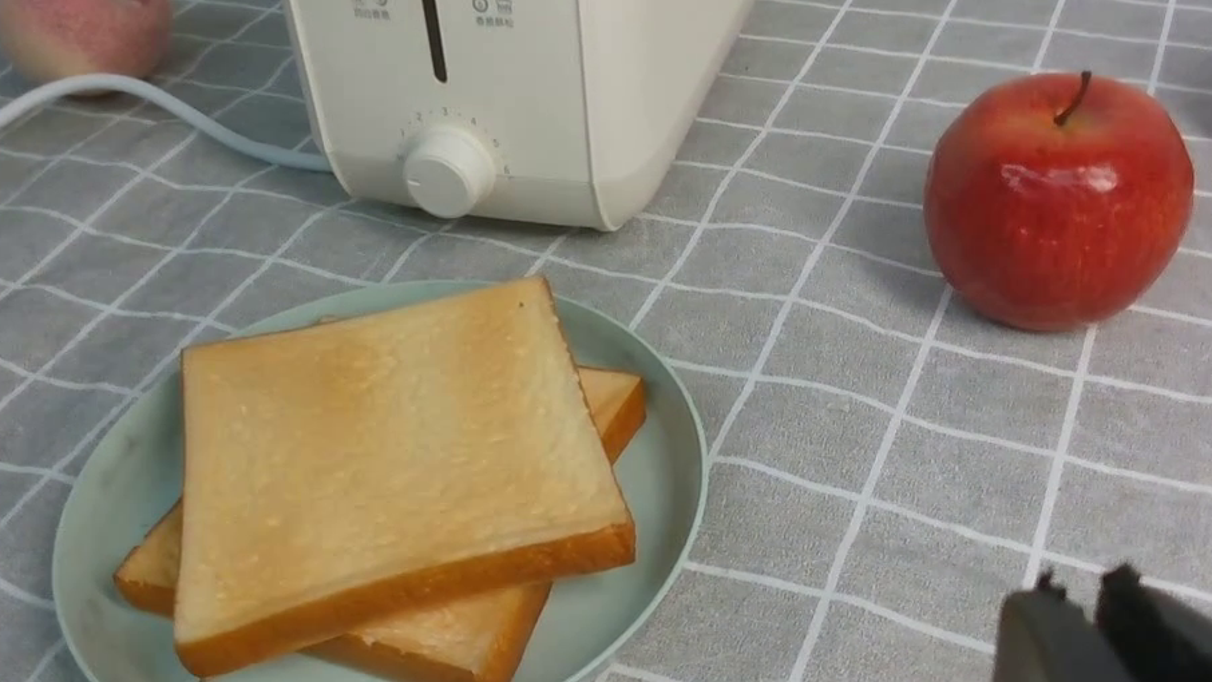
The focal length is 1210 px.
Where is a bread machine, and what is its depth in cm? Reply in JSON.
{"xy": [517, 11], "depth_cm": 38.7}
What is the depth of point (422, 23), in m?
0.398
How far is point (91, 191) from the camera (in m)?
0.519
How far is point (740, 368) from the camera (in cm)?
40.3
